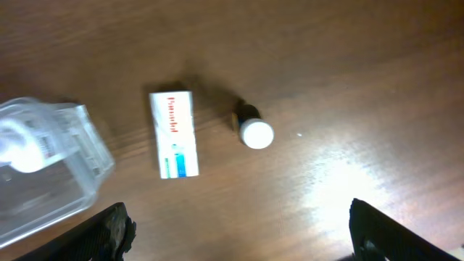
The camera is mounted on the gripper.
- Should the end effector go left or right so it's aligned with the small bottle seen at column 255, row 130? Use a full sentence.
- Horizontally, the small bottle seen at column 255, row 130 is offset from the gripper to the right.
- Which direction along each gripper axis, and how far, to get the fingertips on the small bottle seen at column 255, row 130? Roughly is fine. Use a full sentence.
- Measured from the fingertips in the end effector's frame, the small bottle seen at column 255, row 130 lies 3 cm to the right, 3 cm down and 15 cm forward.
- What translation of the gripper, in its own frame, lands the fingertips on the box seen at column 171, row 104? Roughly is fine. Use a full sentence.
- Measured from the fingertips in the gripper's frame, the box seen at column 171, row 104 lies 8 cm to the left, 3 cm down and 23 cm forward.
